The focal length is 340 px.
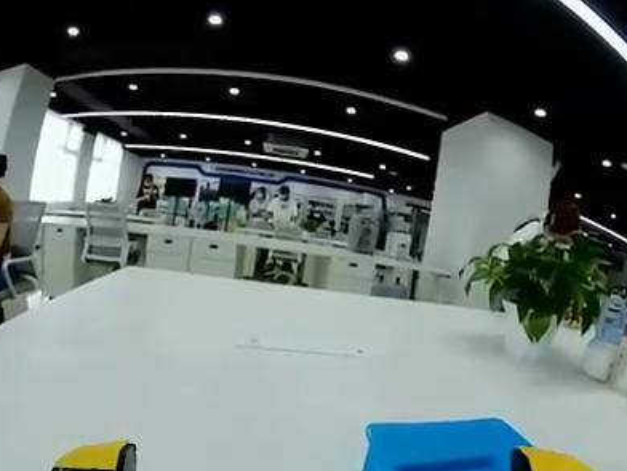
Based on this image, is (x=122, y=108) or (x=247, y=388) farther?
(x=122, y=108)

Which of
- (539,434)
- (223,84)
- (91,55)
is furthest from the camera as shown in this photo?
(223,84)

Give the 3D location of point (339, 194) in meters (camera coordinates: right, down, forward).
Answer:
(0.410, -0.645, 5.279)

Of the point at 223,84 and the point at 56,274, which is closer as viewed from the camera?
the point at 56,274

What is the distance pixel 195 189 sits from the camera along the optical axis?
5179 mm

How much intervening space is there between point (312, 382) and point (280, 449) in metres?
0.172

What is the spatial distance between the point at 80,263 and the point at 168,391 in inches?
110.27

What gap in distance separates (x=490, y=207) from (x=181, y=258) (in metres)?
2.737

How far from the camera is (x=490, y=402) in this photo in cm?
43.2

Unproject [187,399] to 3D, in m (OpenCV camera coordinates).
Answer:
(-0.154, 0.190, 0.349)

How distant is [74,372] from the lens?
0.336m

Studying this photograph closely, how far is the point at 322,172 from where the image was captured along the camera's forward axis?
5343 millimetres

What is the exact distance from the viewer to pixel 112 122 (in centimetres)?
491.7

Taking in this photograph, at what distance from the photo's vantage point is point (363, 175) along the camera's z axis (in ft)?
17.302

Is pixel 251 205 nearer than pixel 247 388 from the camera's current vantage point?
No

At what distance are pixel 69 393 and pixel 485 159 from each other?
3.319 meters

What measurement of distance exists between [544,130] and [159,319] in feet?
13.113

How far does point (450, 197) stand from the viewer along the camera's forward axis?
3345 mm

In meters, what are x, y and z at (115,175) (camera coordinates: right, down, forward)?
(-3.526, -1.197, 5.269)

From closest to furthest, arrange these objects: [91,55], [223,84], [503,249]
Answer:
[503,249], [91,55], [223,84]

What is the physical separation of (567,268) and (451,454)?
0.552m

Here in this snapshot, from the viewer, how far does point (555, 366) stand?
2.061 feet

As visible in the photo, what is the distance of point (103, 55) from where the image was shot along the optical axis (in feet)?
9.259
